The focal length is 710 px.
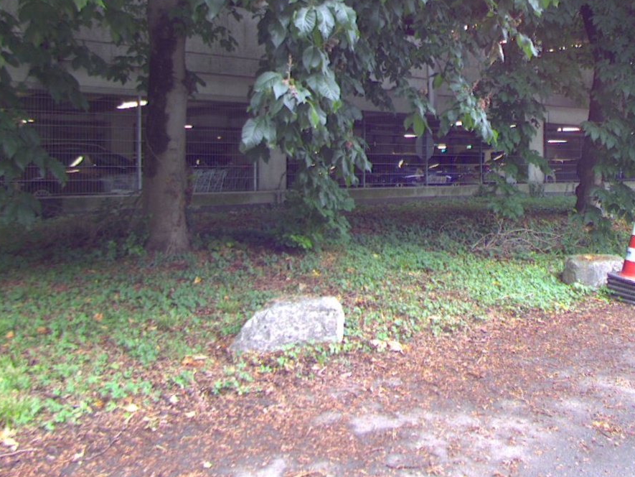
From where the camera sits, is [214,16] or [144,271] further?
[144,271]

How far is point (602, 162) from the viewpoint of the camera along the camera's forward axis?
897cm

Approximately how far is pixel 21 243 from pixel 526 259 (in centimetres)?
560

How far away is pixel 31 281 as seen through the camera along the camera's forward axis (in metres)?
6.03

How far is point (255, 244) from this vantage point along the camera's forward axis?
792 centimetres

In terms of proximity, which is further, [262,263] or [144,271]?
[262,263]

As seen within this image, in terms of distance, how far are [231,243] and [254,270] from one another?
899 millimetres

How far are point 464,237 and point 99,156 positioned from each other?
18.9ft

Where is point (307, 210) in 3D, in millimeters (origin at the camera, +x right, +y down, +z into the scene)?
(-104, -299, 7844)

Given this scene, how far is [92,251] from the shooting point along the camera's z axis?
22.4 ft

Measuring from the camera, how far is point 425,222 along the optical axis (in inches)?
438

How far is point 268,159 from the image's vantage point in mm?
6116

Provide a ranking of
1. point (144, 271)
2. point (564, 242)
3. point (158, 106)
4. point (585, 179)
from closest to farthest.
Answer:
point (144, 271) → point (158, 106) → point (564, 242) → point (585, 179)

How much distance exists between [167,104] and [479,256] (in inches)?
161

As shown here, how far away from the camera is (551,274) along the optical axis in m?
7.61

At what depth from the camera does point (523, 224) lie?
35.9 feet

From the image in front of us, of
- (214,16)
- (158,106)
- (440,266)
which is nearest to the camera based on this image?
(214,16)

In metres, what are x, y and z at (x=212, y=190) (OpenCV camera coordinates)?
(-1.80, -0.81, 12.45)

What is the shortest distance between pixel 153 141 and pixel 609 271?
15.8 feet

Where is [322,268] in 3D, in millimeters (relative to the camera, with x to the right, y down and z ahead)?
(58, 276, 7226)

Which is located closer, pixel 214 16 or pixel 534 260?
pixel 214 16

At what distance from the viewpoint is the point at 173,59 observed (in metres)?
7.03

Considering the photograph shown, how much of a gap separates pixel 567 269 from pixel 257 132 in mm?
4951
